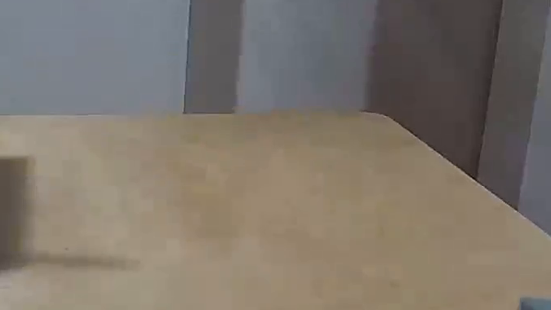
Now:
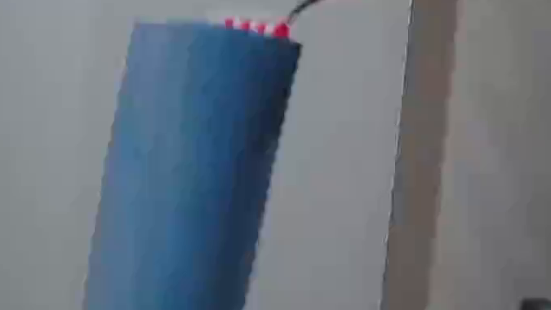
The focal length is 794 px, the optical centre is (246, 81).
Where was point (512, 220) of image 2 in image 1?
out of view
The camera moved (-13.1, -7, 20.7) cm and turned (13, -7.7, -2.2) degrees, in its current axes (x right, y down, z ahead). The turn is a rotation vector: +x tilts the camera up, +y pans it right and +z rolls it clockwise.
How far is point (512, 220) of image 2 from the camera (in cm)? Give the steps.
Same point in image 1: out of view, so can't triangulate
Depth by eye ~ 149.3 cm
